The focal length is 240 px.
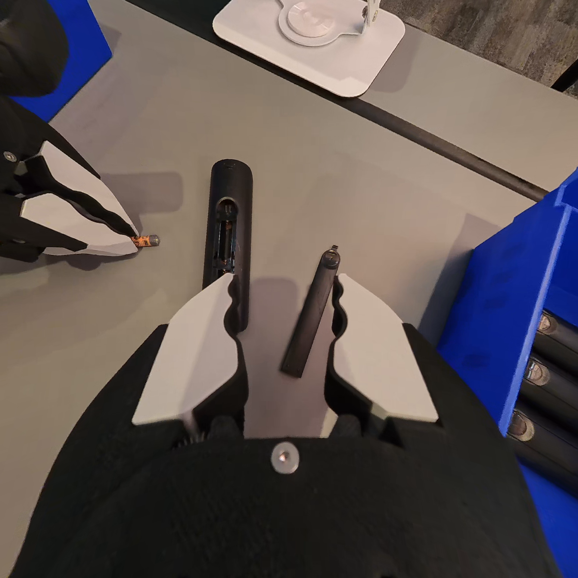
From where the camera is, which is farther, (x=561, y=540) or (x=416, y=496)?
(x=561, y=540)

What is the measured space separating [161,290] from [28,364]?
12.9 cm

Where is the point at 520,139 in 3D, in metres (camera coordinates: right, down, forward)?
(0.281, -0.181, 0.294)

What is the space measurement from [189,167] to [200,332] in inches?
9.85

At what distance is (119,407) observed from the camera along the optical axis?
0.064m

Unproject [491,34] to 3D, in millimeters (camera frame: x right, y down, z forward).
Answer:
(1146, -1436, 1370)

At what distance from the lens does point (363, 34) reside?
1.060ft

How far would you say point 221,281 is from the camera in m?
0.118

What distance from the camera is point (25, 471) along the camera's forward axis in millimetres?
197

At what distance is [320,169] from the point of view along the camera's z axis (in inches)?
10.87

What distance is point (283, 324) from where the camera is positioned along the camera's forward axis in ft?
0.765

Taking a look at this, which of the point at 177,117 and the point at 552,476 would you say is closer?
the point at 552,476

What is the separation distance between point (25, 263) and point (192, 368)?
28.7cm

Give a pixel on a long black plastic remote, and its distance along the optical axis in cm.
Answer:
[230, 219], 23.7 cm

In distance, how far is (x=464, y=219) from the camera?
26.6 cm

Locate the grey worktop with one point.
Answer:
(312,150)

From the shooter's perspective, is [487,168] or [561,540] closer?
[561,540]

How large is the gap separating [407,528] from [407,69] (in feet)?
1.474

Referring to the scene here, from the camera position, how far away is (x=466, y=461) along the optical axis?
0.053 m
